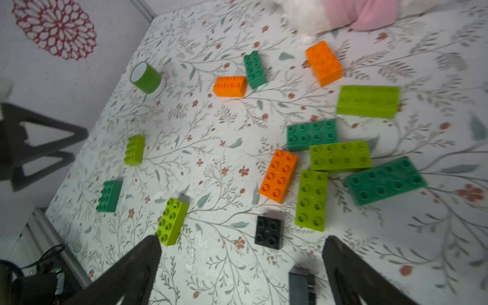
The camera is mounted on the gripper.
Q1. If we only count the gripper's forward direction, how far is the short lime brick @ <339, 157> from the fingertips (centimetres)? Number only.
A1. 12.0

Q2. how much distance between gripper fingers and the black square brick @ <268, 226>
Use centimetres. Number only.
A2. 13.0

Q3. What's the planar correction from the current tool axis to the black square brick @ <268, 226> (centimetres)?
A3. right: 3.2, then down: 8.9

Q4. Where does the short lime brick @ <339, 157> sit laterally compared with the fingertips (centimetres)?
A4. right: 11.7

